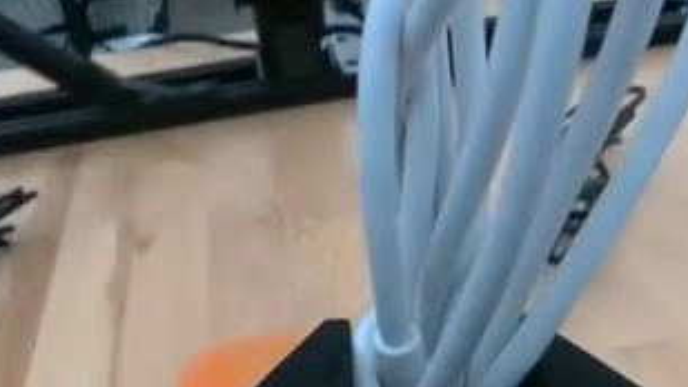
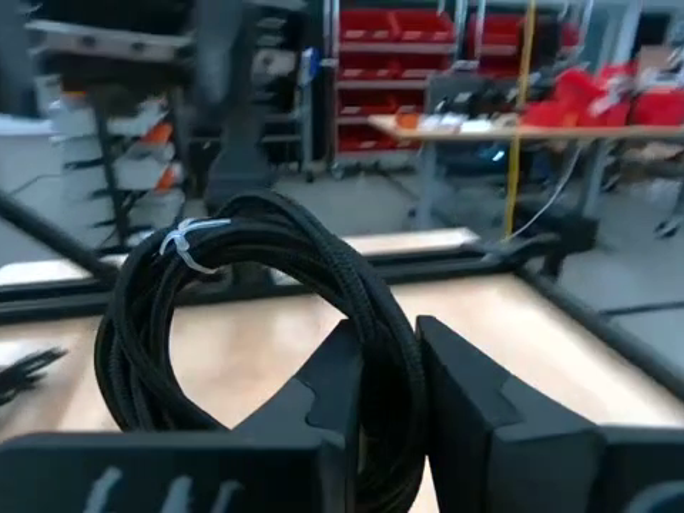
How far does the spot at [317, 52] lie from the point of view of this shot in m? about 3.363 meters
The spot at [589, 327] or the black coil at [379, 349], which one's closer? the black coil at [379, 349]
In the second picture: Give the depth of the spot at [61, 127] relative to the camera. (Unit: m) about 2.027 meters
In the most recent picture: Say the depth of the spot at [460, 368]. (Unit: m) about 0.077 meters
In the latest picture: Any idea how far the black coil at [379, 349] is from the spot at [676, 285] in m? about 2.743 meters
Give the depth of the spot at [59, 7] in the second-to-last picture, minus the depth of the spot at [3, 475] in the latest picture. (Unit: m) 2.201 meters
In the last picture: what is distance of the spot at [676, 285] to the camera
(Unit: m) about 2.285 meters
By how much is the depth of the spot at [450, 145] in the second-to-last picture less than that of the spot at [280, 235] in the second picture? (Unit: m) 0.023 meters
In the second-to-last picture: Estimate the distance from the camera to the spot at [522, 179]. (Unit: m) about 0.076 meters
